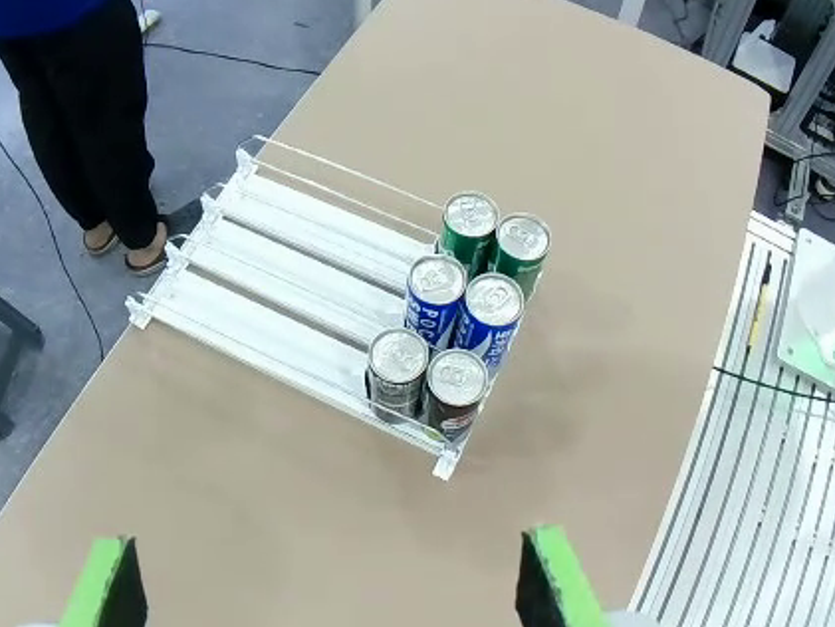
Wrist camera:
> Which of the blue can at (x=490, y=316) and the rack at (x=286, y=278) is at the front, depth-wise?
The blue can is closer.
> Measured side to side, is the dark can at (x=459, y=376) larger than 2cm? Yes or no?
Yes.
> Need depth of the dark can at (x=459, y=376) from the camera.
It's roughly 59.3cm from the lens.
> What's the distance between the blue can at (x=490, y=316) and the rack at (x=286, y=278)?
~26.0cm
